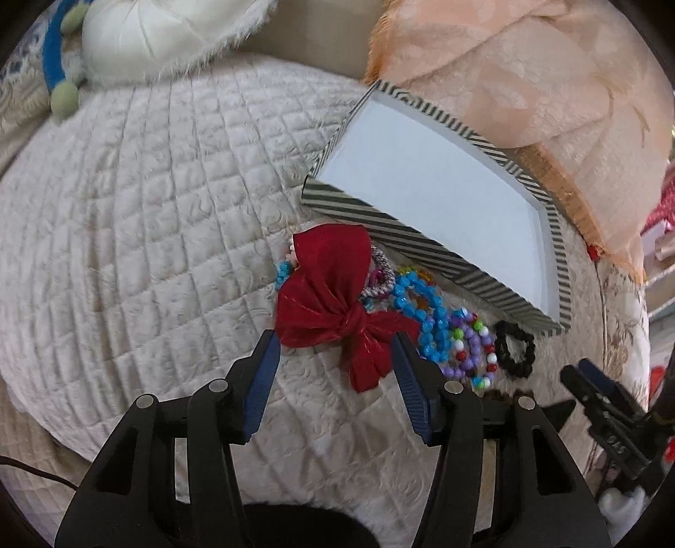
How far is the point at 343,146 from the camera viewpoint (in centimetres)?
24.2

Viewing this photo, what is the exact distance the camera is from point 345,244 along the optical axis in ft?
0.503

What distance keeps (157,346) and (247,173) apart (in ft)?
0.520

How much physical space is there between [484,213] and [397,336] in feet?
0.798

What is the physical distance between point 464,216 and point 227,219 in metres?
0.235

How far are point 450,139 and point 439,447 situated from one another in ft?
1.200

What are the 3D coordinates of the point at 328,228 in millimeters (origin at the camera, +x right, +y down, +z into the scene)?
(-4, -29, 154)

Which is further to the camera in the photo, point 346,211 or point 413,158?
point 413,158

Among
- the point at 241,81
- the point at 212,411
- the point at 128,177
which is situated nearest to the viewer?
the point at 212,411

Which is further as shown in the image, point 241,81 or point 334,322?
point 241,81

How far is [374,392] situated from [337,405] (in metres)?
0.028

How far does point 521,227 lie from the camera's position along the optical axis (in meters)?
0.288

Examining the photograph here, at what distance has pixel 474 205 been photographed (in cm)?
26.8

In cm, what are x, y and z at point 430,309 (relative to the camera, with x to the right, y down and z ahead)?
(7.8, 2.6, 20.0)

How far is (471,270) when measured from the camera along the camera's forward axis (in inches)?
7.52

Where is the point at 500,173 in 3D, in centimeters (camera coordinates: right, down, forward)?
(24.9, -15.5, 30.9)

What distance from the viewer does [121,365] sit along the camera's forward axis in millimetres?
125

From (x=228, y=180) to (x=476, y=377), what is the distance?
26.5 cm

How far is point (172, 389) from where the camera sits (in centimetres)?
13.1

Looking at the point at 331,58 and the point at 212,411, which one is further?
the point at 331,58

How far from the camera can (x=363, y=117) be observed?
27.2 centimetres

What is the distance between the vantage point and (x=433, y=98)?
308 millimetres

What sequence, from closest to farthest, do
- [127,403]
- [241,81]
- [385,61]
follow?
[127,403]
[241,81]
[385,61]
